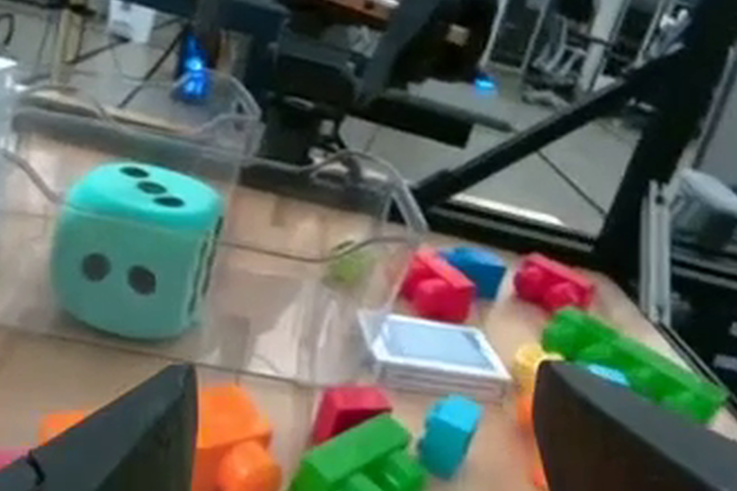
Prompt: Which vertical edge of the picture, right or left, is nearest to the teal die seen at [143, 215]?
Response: left

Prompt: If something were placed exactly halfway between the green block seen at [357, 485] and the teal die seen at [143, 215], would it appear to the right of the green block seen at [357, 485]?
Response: no

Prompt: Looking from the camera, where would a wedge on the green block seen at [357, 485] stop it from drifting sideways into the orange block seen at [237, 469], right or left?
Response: left

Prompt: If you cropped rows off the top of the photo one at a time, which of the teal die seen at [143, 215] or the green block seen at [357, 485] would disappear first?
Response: the teal die

